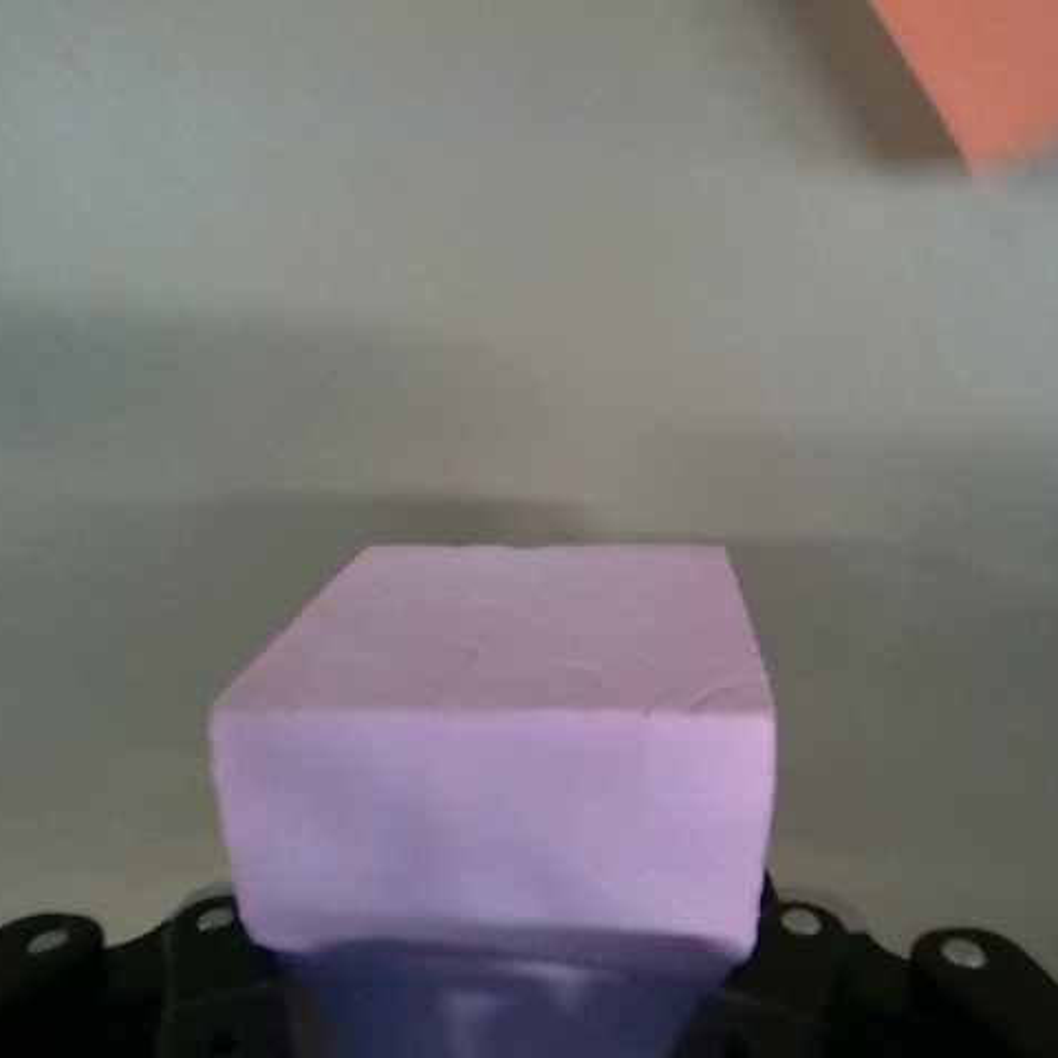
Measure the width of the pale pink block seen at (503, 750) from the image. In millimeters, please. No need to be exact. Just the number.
62
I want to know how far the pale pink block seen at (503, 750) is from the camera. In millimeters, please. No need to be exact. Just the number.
93
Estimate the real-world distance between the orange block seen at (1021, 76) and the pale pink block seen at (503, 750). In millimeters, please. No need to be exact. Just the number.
139
